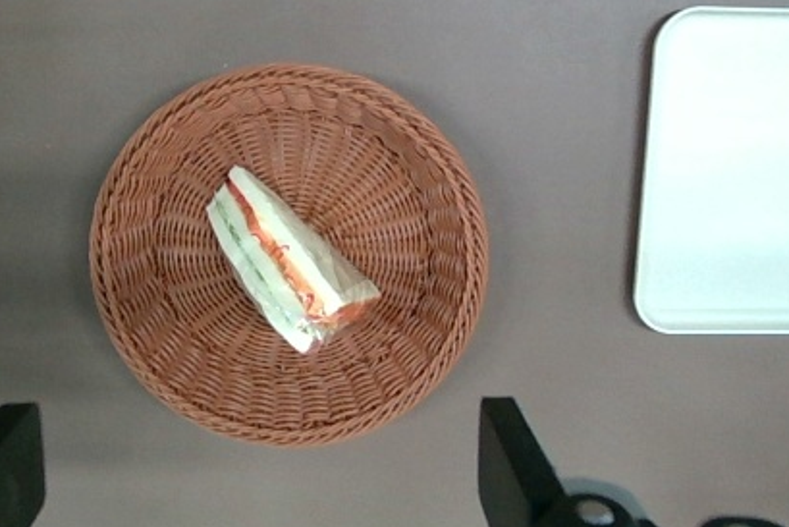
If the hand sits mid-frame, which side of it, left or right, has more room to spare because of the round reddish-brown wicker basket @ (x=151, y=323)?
right
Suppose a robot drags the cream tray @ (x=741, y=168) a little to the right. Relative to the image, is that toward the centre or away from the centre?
away from the centre
